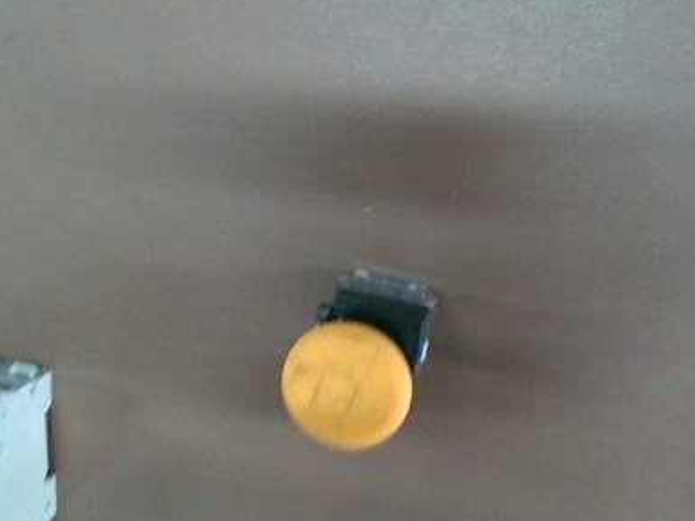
What's the depth of point (530, 20) in this frame? 24.5 centimetres
Estimate the distance that separates point (521, 153) and point (590, 305). 6.5 centimetres
the camera and point (164, 176) more than 70 centimetres apart? no
Point (394, 220) to point (561, 452), how far? 12.0 centimetres
How far apart are point (229, 178) and point (530, 20) in real space, point to point? 12.4 centimetres
Tell me the distance from the viewpoint to point (394, 220). 26.9 centimetres
At what distance from the camera does point (590, 305) appear? 26.6 centimetres
